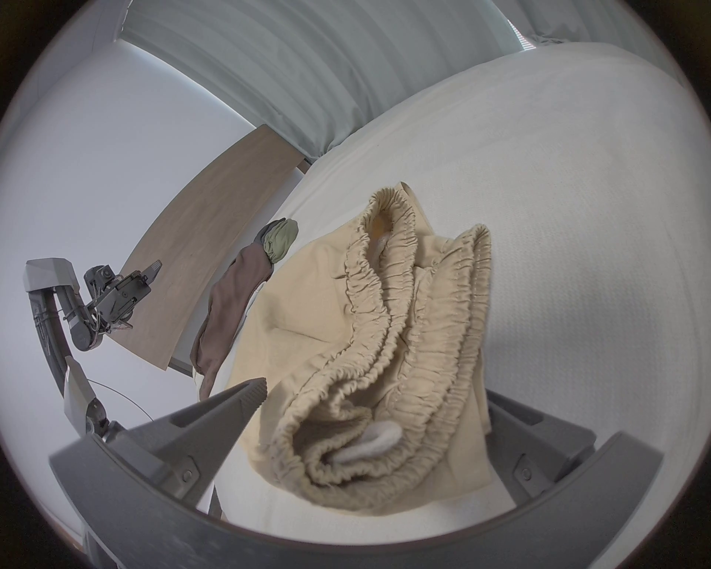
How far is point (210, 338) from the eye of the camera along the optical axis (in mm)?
382

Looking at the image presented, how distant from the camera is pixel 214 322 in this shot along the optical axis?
40.0 cm

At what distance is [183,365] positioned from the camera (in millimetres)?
652

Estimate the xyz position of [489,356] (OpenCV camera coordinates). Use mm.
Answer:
(65, 34, 77)

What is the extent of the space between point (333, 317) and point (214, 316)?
1.433 feet

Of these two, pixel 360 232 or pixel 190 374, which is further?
pixel 190 374

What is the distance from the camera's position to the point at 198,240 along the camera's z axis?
2.430 feet

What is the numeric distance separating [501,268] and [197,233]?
107.9cm

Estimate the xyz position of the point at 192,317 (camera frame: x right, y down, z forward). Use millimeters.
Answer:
(-728, 143, 699)

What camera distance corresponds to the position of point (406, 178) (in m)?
0.219

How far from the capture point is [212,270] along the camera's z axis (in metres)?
0.773

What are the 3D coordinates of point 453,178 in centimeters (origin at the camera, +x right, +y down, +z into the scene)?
(9.5, -10.3, 15.8)

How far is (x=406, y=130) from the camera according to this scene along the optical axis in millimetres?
341

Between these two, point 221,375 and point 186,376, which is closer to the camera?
point 221,375

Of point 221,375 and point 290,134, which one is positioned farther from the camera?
point 290,134

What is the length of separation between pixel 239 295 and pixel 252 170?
0.953 m

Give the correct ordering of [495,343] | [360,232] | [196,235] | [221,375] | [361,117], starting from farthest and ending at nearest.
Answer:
[361,117], [196,235], [221,375], [360,232], [495,343]

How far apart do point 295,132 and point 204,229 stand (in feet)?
2.862

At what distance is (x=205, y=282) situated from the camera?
746mm

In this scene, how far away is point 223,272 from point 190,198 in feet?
1.376

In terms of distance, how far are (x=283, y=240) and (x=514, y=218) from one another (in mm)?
417

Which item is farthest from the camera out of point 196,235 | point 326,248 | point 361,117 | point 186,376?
point 361,117

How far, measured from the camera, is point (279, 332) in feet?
0.472
